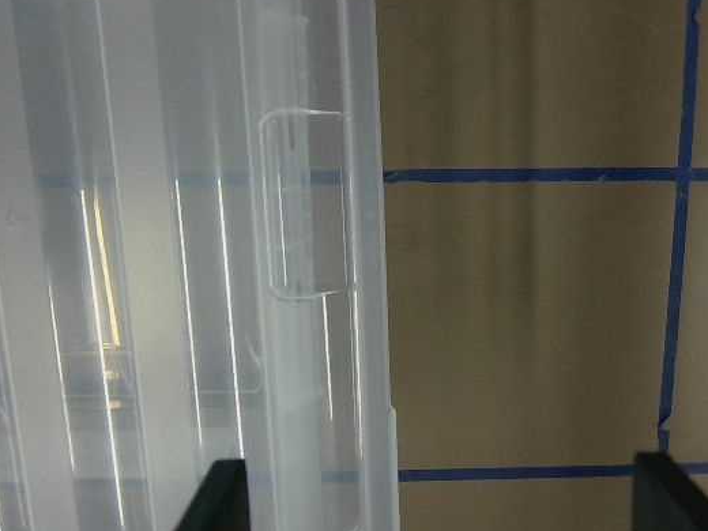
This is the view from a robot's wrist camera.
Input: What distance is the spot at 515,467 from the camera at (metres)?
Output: 0.506 m
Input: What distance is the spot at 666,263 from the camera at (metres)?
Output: 0.468 m
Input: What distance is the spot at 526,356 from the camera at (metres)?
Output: 0.486 m
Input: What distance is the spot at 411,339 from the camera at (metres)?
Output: 0.485 m
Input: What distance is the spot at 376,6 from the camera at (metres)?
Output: 0.435 m
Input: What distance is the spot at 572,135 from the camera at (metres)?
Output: 0.450 m
